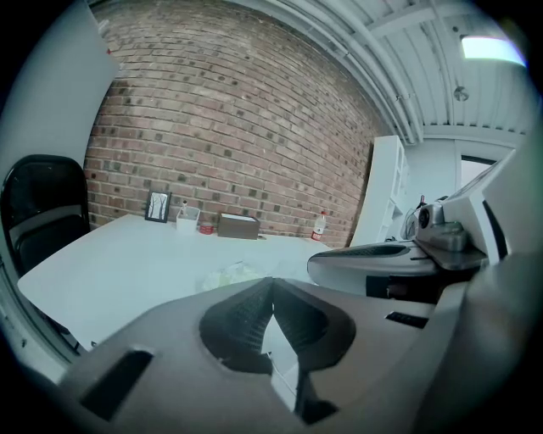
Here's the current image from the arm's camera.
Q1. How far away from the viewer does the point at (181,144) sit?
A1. 493 millimetres.

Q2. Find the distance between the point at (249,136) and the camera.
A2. 620 millimetres.

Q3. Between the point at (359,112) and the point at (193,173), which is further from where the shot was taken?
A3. The point at (359,112).

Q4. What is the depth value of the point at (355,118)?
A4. 936 millimetres.

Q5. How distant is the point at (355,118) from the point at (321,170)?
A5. 769 millimetres.

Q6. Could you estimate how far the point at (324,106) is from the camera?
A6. 762 millimetres.

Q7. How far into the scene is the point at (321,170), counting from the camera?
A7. 883 millimetres.

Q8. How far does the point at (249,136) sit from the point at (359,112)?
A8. 1238 millimetres.

